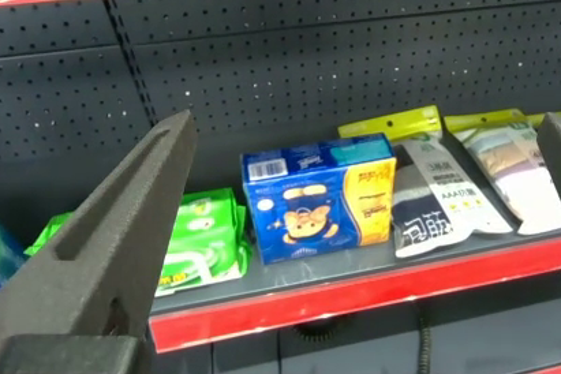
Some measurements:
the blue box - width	15.6 centimetres.
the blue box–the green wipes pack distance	14.2 centimetres.
